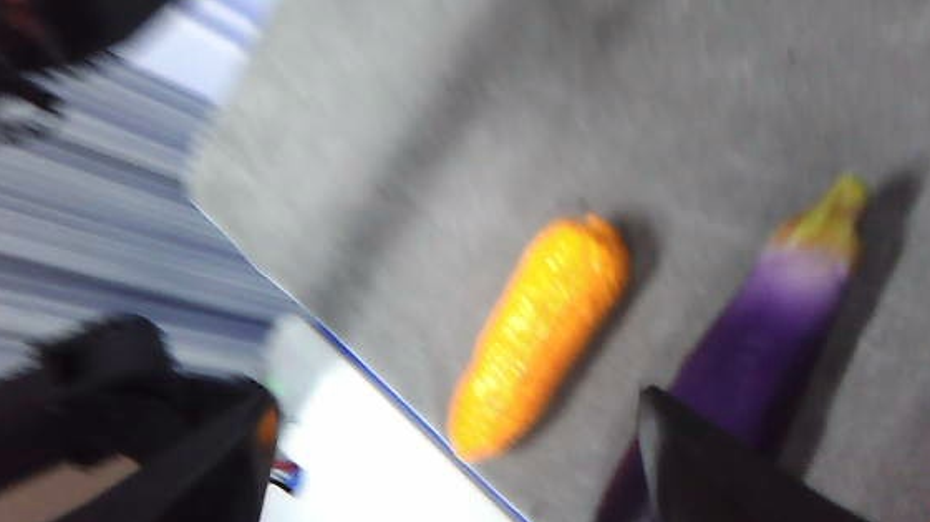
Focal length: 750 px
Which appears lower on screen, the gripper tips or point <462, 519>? In the picture, point <462, 519> appears lower than the gripper tips.
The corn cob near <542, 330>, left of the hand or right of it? Confirmed: right.
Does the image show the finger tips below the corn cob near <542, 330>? Yes.
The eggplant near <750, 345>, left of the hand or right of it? Confirmed: right.
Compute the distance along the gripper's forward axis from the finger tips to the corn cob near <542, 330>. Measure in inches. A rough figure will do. Estimated 8 in.
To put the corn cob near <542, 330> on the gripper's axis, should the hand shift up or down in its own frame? The gripper should go down.
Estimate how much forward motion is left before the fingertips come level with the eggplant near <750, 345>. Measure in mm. Close to 139 mm.
